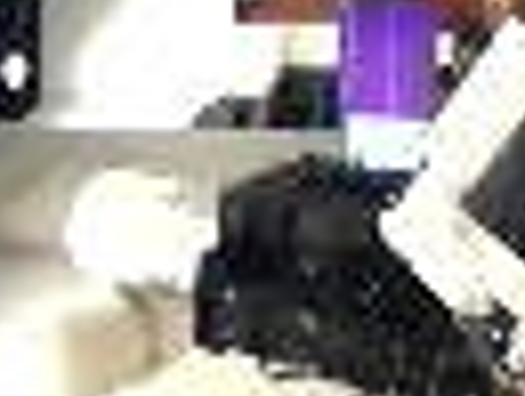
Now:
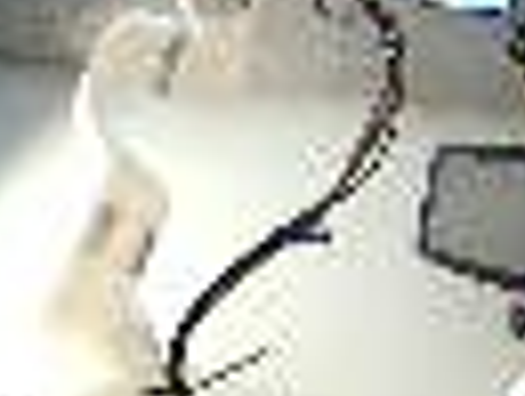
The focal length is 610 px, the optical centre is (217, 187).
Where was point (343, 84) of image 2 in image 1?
hidden
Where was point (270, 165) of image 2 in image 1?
hidden
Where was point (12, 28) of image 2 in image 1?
out of view
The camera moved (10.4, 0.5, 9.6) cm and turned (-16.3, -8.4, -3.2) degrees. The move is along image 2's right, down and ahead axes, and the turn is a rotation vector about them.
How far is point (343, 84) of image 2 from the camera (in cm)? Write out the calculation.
Match in image 1: hidden, so can't triangulate
Estimated depth ≈ 247.4 cm
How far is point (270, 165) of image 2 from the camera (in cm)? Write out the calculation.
Match in image 1: hidden, so can't triangulate
Estimated depth ≈ 235.5 cm
